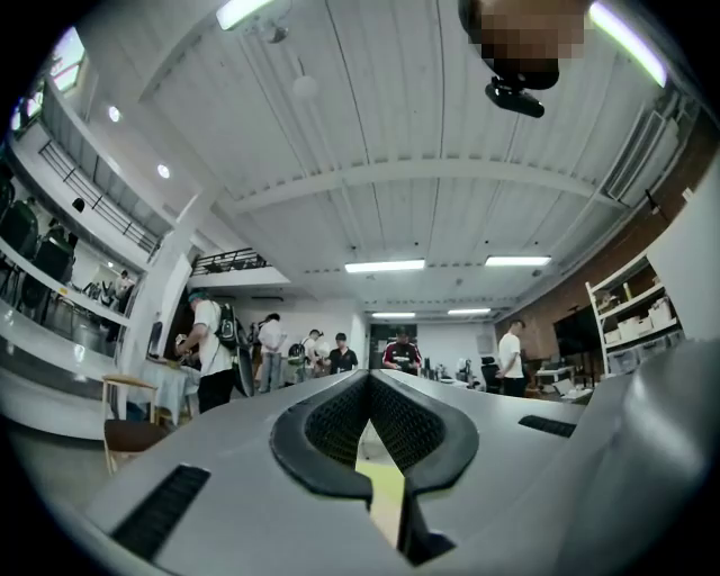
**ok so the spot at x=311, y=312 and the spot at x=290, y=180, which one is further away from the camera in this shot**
spot at x=311, y=312

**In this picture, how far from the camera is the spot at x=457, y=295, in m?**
4.23

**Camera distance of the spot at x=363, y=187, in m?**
1.79

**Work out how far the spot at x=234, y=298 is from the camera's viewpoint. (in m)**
4.92

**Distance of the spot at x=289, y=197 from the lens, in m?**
1.72

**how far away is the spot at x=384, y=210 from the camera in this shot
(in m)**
2.09

